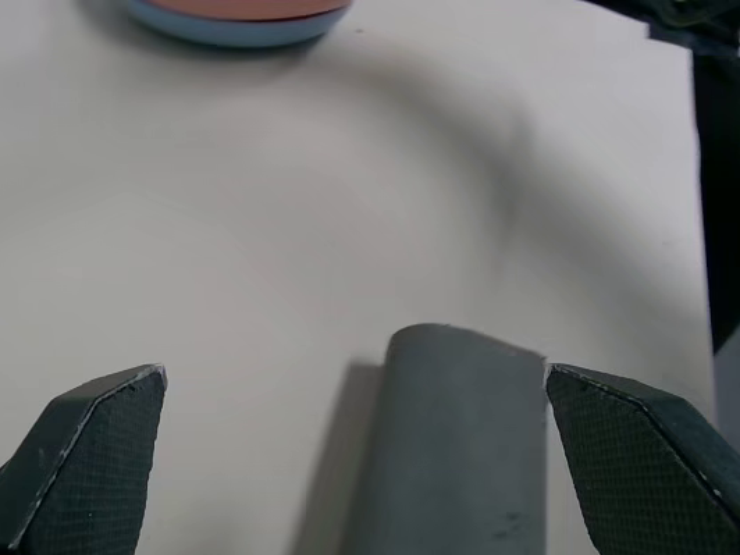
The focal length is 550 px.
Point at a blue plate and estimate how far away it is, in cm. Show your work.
Location: (205, 31)
Edge pixels: (144, 22), (330, 29)
Apparent span = √((330 - 144)² + (29 - 22)²) = 186 px
Real span ≈ 12.1 cm
Depth = focal length × real span / apparent span = 550 × 12.1 / 186 = 35.8 cm
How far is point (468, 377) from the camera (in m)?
0.19
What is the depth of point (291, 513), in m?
0.17
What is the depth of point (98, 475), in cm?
7.2
